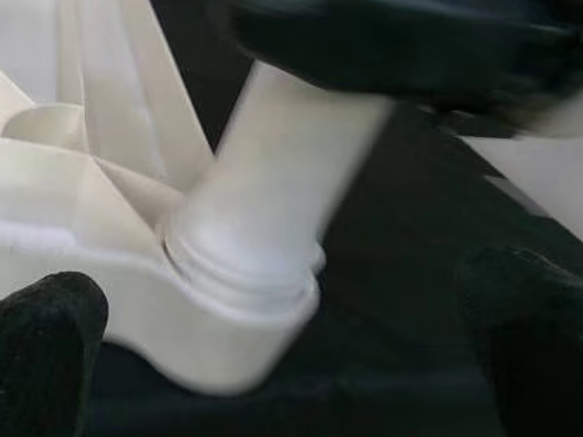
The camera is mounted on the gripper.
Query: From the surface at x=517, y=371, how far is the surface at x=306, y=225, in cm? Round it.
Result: My estimate is 10 cm.
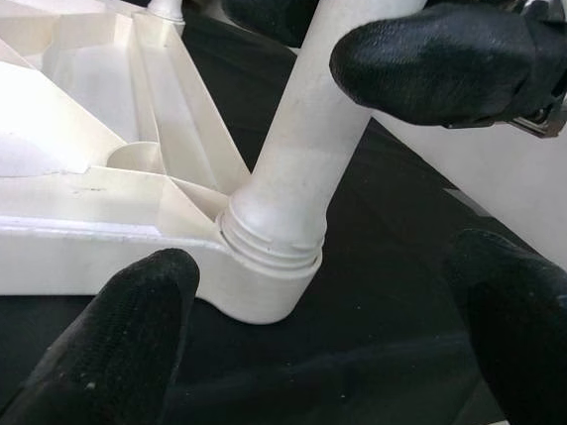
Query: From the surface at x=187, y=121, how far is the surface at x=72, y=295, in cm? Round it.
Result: My estimate is 16 cm.
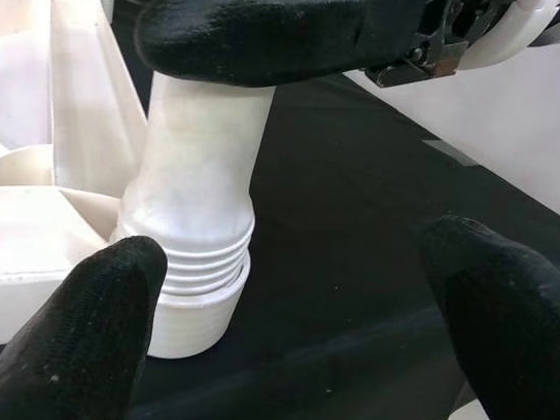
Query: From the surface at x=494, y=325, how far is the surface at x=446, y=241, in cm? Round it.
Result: My estimate is 2 cm.
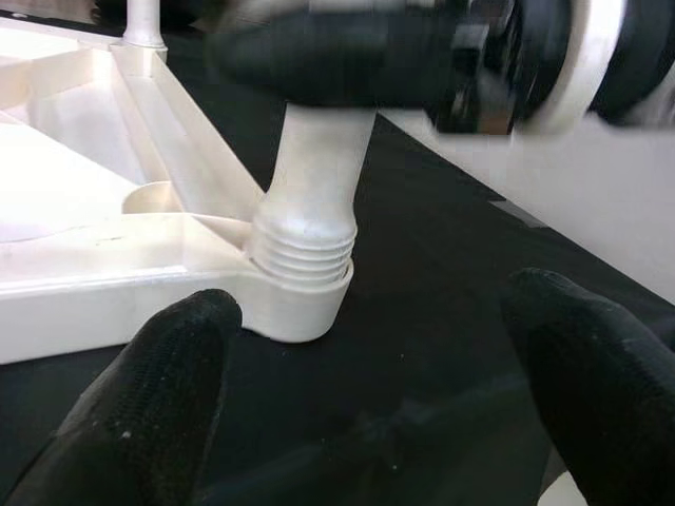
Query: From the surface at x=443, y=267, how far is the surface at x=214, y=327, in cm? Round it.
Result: My estimate is 30 cm.
